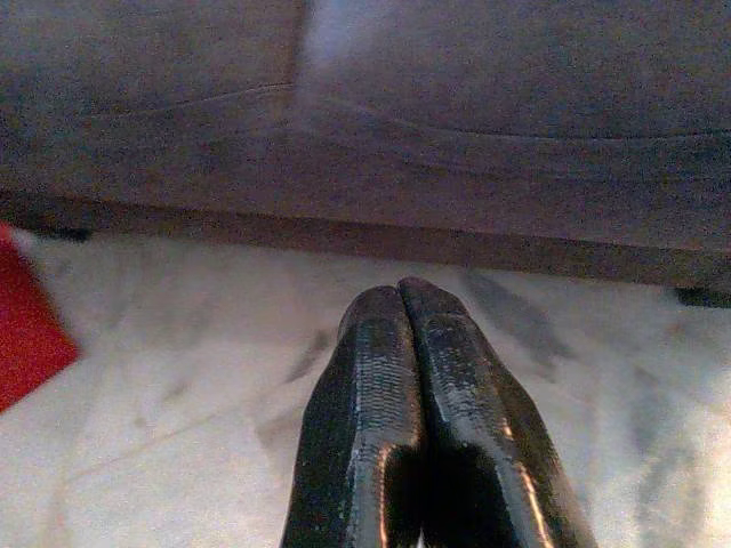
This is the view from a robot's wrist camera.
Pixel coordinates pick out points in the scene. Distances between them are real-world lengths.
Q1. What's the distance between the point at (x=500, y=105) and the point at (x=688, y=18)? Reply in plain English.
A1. The segment joining the point at (x=500, y=105) and the point at (x=688, y=18) has a length of 158 millimetres.

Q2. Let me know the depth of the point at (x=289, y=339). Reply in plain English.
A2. From the viewpoint of this photo, the point at (x=289, y=339) is 813 millimetres away.

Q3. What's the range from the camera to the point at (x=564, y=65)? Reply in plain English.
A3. In this image, the depth of the point at (x=564, y=65) is roughly 393 millimetres.

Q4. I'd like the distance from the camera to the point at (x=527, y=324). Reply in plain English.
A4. From where the picture was taken, the point at (x=527, y=324) is about 754 millimetres away.

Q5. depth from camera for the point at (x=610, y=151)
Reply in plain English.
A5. In camera coordinates, the point at (x=610, y=151) has a depth of 402 millimetres.

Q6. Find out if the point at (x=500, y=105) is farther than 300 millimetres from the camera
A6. Yes

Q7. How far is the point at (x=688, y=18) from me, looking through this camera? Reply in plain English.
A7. Measured from the camera, the point at (x=688, y=18) is 377 millimetres away.

